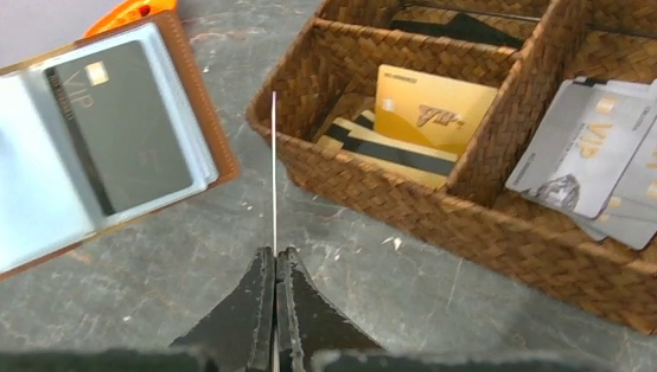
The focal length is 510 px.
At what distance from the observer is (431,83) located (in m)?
0.345

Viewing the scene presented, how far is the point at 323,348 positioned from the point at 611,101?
31.9 centimetres

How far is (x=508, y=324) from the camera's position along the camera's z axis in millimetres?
296

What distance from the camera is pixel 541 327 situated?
29.0 centimetres

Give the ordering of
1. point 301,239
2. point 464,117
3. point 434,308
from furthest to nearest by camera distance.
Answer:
point 301,239, point 464,117, point 434,308

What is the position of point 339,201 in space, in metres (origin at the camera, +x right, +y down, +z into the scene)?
(0.007, 0.012, 0.369)

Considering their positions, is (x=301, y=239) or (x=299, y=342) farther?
(x=301, y=239)

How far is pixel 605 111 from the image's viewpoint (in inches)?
13.00

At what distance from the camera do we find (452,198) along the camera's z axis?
26.0 centimetres

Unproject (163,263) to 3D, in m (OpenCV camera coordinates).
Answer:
(-0.135, 0.064, 0.407)

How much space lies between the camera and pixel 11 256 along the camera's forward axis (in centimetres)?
25.7

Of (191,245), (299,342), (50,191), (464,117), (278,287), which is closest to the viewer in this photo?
(299,342)

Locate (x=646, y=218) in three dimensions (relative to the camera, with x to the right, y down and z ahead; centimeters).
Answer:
(17.2, 1.8, 29.3)

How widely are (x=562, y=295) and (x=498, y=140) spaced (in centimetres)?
9.1

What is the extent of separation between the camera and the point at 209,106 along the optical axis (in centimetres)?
29.4

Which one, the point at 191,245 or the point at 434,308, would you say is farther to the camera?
the point at 191,245

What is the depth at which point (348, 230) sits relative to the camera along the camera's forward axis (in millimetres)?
362

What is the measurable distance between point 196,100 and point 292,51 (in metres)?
0.097

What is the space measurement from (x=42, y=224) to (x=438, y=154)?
24.9cm

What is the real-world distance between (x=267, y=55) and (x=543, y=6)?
23.7 centimetres

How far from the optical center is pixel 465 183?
0.280 m

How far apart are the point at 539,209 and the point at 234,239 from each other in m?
0.214

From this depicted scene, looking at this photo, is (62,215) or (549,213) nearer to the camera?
(62,215)
